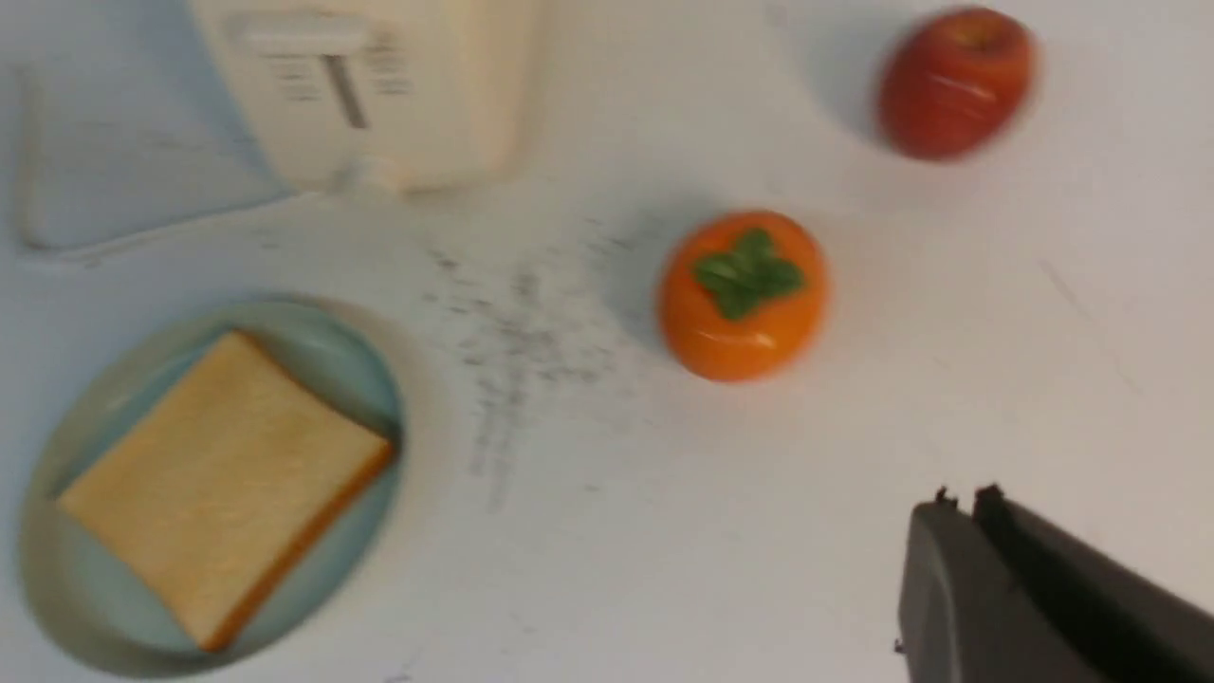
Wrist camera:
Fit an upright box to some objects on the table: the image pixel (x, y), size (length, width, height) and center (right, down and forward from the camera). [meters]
- orange persimmon: [744, 293]; [0.076, 0.072, 0.060]; [0.066, -0.014, 0.420] m
- red apple: [956, 81]; [0.071, 0.054, 0.073]; [0.178, -0.123, 0.455] m

